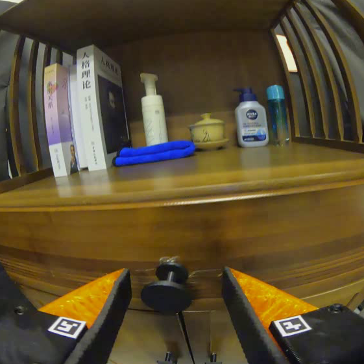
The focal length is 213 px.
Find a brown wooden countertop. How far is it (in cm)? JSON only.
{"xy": [213, 183], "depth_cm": 16.1}
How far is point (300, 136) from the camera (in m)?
0.42
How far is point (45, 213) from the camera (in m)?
0.17
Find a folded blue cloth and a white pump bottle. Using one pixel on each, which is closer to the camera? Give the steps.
Folded blue cloth: pixel (153, 152), depth ≈ 34.2 cm
White pump bottle: pixel (153, 111), depth ≈ 38.0 cm
Comparison: 34.2 < 38.0
Closer: folded blue cloth
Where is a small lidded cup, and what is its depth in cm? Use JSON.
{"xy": [207, 131], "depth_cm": 38.9}
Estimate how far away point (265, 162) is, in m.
0.22
